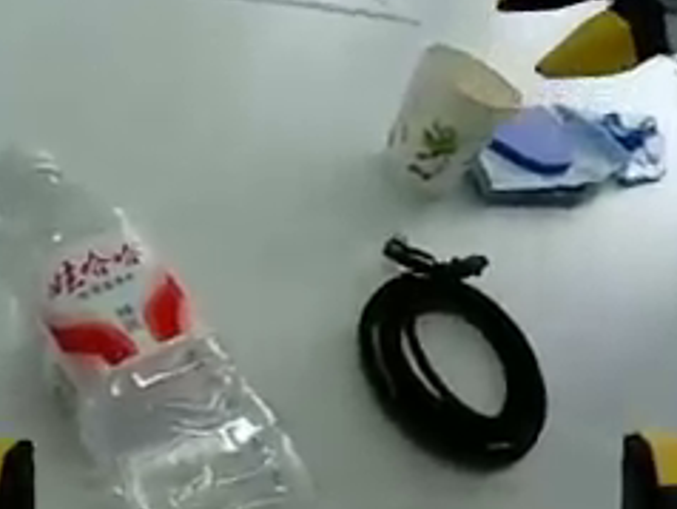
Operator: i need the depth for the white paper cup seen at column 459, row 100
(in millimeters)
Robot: 340
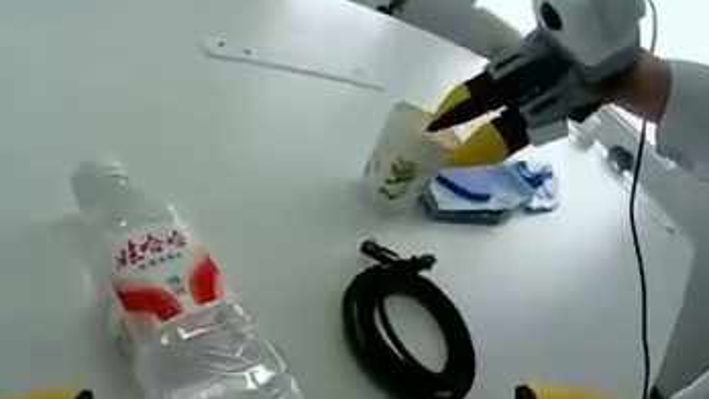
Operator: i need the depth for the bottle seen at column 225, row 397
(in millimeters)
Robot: 154
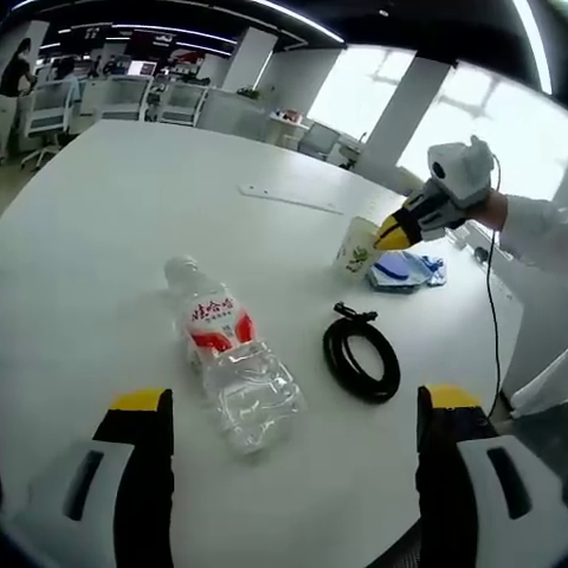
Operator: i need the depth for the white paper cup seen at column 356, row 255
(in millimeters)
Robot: 348
